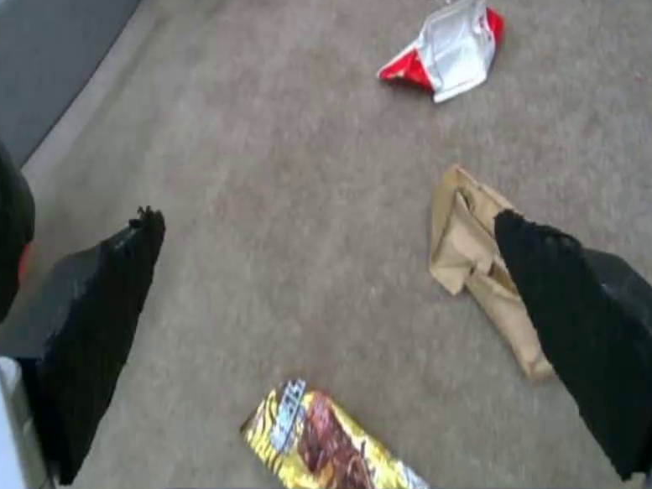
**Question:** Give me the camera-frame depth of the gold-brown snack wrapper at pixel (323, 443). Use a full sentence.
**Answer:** The z-distance from the camera to the gold-brown snack wrapper at pixel (323, 443) is 376 mm.

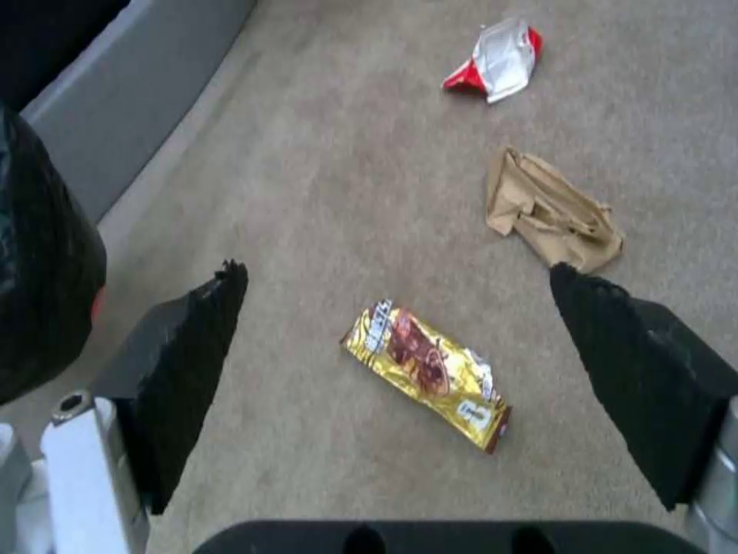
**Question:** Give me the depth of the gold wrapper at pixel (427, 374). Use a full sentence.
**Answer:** The z-distance from the camera to the gold wrapper at pixel (427, 374) is 415 mm.

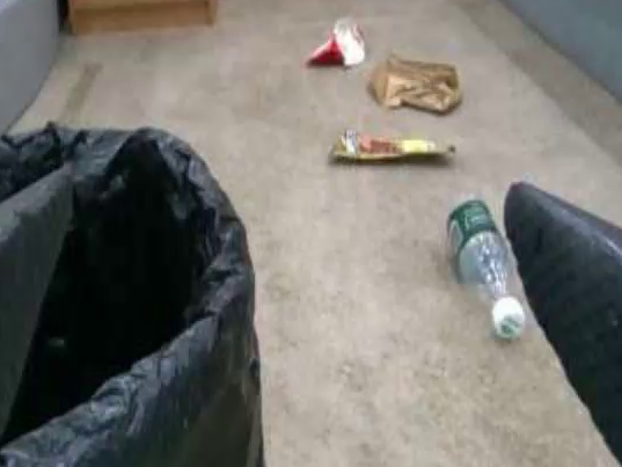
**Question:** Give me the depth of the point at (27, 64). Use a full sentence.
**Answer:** The z-distance from the camera to the point at (27, 64) is 1127 mm.

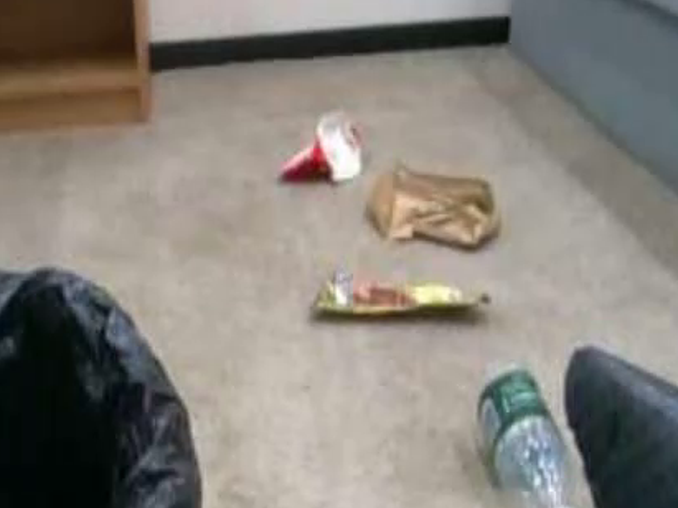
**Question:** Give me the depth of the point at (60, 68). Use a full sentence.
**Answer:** The z-distance from the camera to the point at (60, 68) is 1594 mm.

